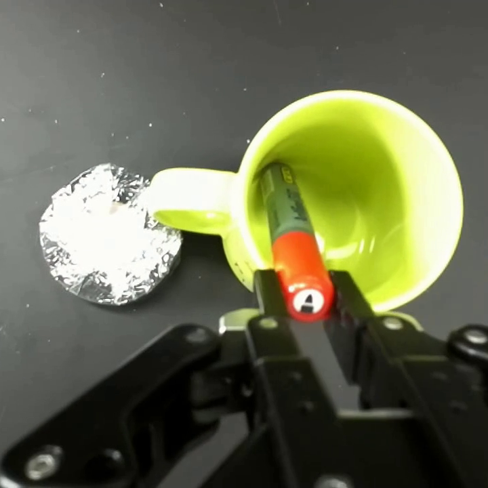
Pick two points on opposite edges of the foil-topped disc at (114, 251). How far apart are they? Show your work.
Actual size ≈ 7.1 cm
Endpoints: (72, 180), (142, 298)
Size in the image = √((142 - 72)² + (298 - 180)²) = 137 px
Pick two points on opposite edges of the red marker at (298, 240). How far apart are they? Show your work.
Actual size ≈ 1.7 cm
Endpoints: (272, 250), (315, 235)
Size in the image = √((315 - 272)² + (250 - 235)²) = 46 px
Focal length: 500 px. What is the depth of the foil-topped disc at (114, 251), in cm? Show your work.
Depth = focal length × actual size / size in the image = 500 × 7.1 / 137 = 25.9 cm
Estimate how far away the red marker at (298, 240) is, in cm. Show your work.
Depth = focal length × actual size / size in the image = 500 × 1.7 / 46 = 18.5 cm
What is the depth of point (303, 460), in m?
0.074
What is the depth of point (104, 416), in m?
0.093
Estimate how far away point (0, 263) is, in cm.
27.1
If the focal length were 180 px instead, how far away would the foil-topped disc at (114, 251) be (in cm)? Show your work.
Depth = focal length × actual size / size in the image = 180 × 7.1 / 137 = 9.3 cm
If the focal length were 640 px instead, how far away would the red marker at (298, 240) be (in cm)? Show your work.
Depth = focal length × actual size / size in the image = 640 × 1.7 / 46 = 23.7 cm
